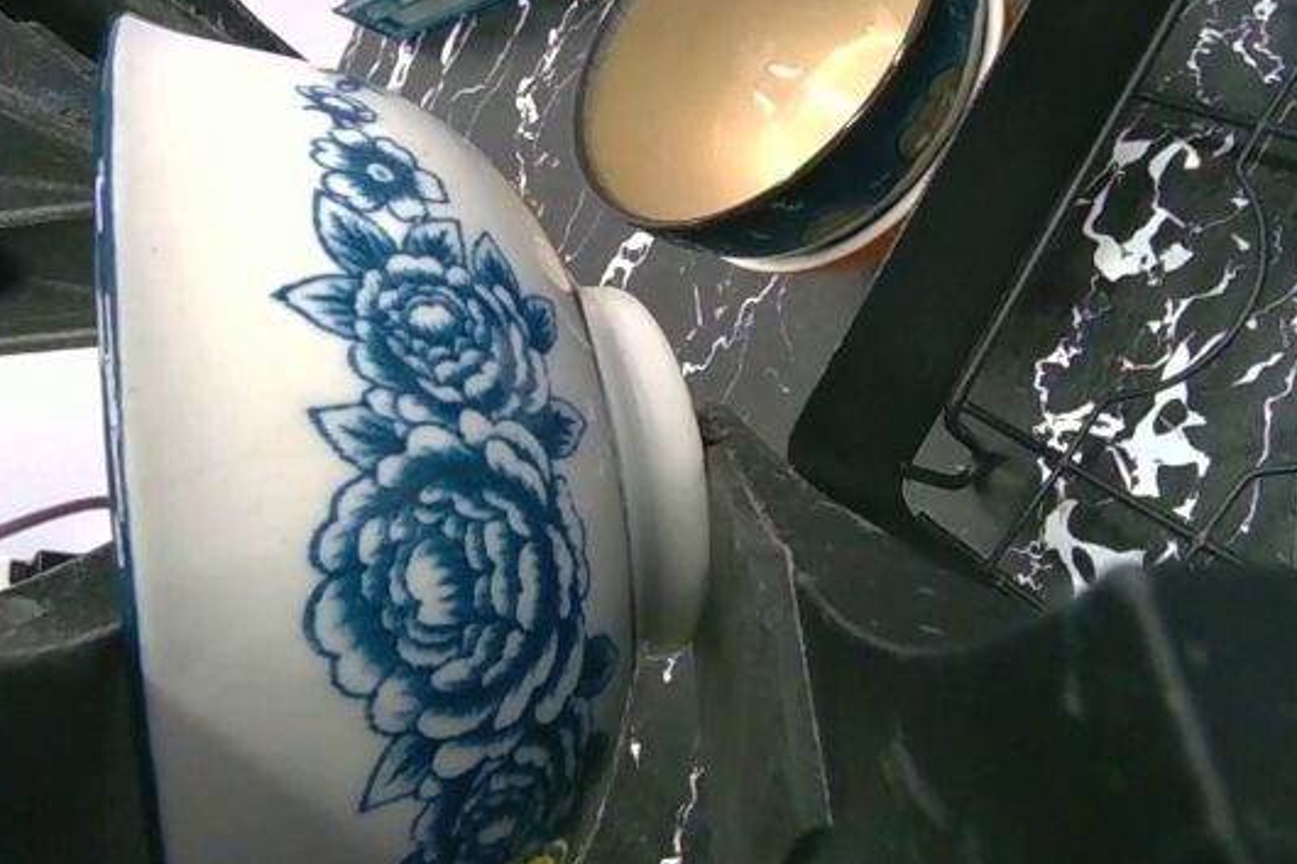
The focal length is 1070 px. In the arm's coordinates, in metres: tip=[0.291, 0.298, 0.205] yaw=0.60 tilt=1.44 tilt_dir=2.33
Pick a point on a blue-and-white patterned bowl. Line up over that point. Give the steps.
Blue-and-white patterned bowl: at (402, 419)
Where the gripper would land: (1134, 597)
Offset right in the image: about 0.044 m (as if seen from straight overhead; perspective puts the point's pixel left of the landing spot)
Offset up in the image: about -0.024 m (as if seen from straight overhead; perspective puts the point's pixel above the landing spot)
Image right, in the arm's axes = (cos(yaw), sin(yaw)) = (cos(0.60), sin(0.60)) = (0.825, 0.565)
Image up, in the arm's axes = (-sin(yaw), cos(yaw)) = (-0.565, 0.825)
Move = offset right * image right + offset up * image up = 0.044 * (0.825, 0.565) + (-0.024) * (-0.565, 0.825) = (0.050, 0.005) m
Target = tip + move = (0.291, 0.298) + (0.050, 0.005) = (0.341, 0.303) m
Distance to move = sqrt(0.050^2 + 0.005^2) = 0.050 m
Lined up already (within 0.02 m)? 0.050 >= 0.02, so no
